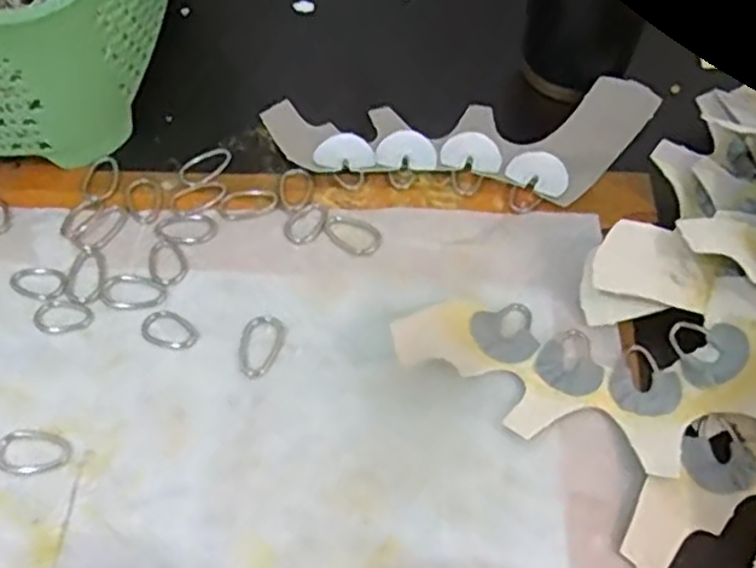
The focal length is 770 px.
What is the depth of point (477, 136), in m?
0.45
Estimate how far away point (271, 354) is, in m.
0.38
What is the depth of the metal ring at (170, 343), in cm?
38.9
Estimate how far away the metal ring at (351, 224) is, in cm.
41.7
